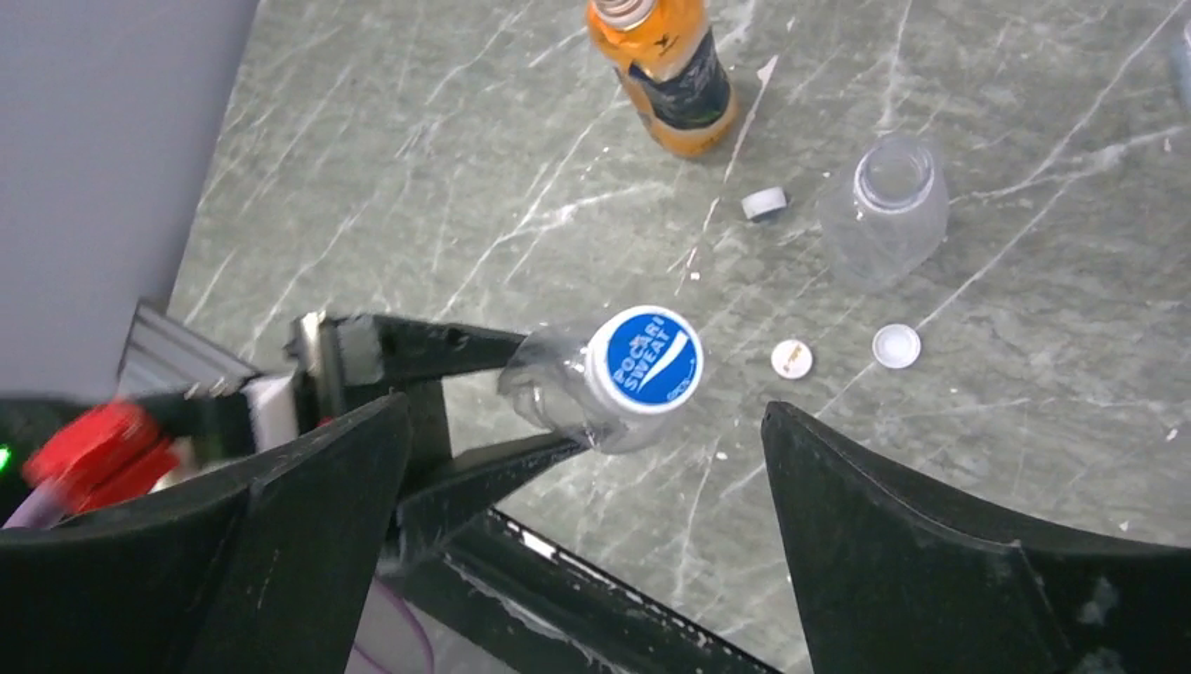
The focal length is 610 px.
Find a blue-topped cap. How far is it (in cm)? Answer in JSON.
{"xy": [642, 347], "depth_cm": 16.0}
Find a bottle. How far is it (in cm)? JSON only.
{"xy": [650, 34], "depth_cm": 29.1}
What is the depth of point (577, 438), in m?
0.235
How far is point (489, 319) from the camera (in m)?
0.536
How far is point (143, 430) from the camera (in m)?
0.125
